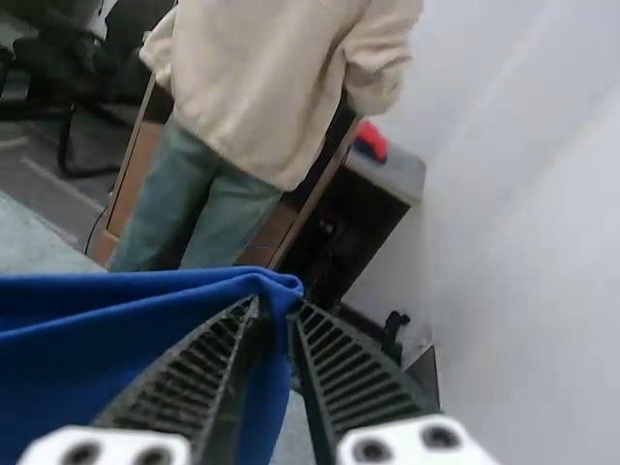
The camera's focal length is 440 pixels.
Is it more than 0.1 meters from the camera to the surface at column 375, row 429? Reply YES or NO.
NO.
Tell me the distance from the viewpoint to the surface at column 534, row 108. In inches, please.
56
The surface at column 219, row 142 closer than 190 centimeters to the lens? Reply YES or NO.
YES.
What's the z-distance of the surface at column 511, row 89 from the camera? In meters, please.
1.46
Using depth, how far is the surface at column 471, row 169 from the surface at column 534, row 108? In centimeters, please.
27
